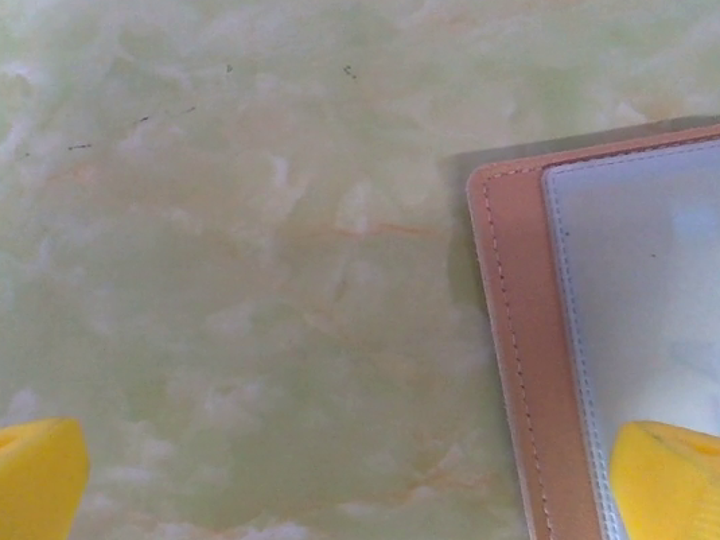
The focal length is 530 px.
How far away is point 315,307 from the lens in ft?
0.397

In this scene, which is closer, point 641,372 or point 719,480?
point 719,480

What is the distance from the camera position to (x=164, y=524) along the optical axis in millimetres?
119

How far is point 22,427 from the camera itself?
0.083 m

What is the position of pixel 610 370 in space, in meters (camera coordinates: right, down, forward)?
(0.055, 0.022, 0.118)

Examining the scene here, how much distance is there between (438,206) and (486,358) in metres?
0.036

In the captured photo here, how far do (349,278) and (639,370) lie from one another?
0.067 meters

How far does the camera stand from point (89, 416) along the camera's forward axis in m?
0.121

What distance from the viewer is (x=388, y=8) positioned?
12.4 cm

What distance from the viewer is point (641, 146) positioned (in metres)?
0.122

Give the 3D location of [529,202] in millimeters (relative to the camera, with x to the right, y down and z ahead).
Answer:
(38, -15, 121)

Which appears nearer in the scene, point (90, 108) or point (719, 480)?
point (719, 480)

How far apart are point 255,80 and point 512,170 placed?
64 mm

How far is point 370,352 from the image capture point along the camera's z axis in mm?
120

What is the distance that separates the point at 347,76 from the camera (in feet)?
0.405

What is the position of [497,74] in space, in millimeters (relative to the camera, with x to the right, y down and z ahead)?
(32, -46, 123)

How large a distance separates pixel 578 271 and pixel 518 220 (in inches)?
0.68

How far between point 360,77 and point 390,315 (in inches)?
2.22

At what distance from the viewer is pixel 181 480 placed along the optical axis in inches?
4.71

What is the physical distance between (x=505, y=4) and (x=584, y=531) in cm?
11.9
